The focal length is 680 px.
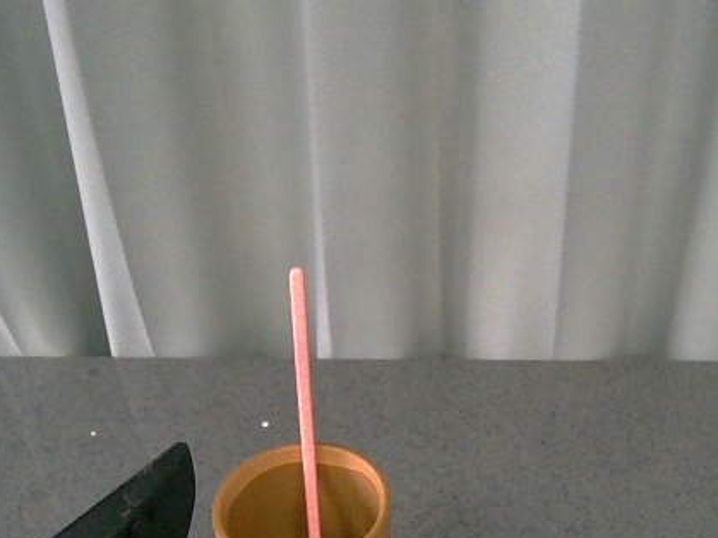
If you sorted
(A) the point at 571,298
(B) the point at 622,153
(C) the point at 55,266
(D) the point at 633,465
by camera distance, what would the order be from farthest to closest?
(C) the point at 55,266 → (A) the point at 571,298 → (B) the point at 622,153 → (D) the point at 633,465

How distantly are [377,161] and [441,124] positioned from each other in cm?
6.0

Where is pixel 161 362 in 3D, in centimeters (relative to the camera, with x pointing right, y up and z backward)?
(-18.7, -8.9, -65.8)

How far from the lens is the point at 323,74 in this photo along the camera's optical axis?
1.697ft

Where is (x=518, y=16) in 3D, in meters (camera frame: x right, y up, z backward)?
(0.116, 0.184, -0.500)

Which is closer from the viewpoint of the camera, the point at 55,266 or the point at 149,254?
the point at 149,254

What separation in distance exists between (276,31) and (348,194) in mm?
137

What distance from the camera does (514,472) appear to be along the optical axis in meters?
0.498

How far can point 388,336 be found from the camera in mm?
640

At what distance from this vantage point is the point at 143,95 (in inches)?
21.53

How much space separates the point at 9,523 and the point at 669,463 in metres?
0.485

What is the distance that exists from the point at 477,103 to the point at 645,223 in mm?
183

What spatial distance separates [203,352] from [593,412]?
36.9 centimetres

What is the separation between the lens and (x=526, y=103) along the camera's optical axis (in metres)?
0.526

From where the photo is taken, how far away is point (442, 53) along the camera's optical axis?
529 mm

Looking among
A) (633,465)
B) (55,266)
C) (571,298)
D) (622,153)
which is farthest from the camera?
(55,266)

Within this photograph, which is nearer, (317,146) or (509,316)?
(317,146)

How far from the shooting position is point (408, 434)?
0.545 m

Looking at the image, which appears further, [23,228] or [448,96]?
[23,228]

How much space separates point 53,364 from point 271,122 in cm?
31.6

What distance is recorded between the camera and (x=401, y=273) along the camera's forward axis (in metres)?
0.609

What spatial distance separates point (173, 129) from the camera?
1.865ft

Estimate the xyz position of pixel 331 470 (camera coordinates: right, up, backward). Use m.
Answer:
(-0.014, -0.102, -0.342)
